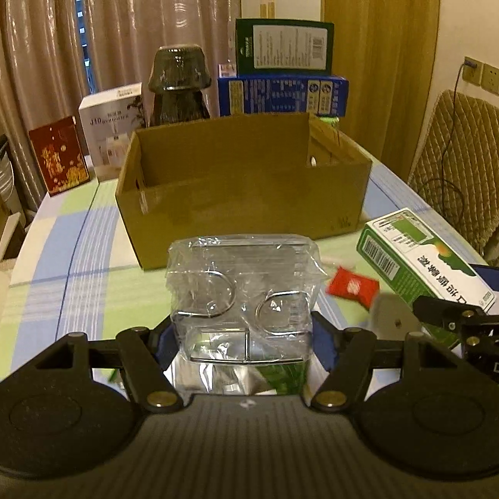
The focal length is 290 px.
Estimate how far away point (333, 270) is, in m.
0.40
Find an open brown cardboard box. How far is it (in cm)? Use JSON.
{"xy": [241, 201], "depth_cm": 35.4}
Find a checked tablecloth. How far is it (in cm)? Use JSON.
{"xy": [60, 252], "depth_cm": 42.0}
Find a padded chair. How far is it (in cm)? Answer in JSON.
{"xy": [474, 166], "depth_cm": 69.2}
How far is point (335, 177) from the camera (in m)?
0.36
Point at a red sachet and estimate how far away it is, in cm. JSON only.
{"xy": [352, 288], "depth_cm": 34.6}
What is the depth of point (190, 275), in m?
0.14
